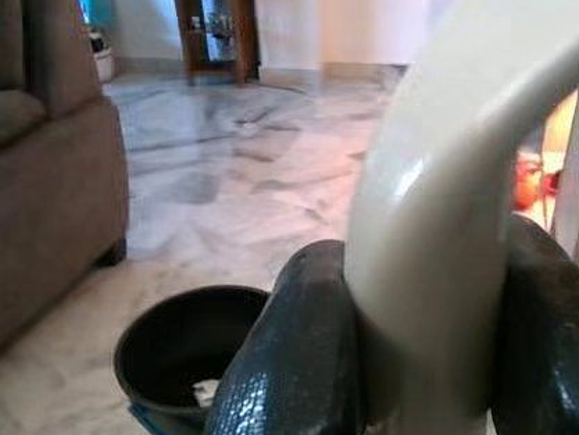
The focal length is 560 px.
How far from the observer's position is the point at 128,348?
2.967 ft

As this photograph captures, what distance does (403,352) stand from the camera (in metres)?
0.07

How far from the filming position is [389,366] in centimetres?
7.3

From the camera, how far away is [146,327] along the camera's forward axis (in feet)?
3.12

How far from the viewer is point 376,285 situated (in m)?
0.07

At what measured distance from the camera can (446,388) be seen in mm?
74

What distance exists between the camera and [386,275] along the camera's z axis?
6.7cm

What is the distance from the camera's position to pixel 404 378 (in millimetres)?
74

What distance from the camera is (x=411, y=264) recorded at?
64 mm
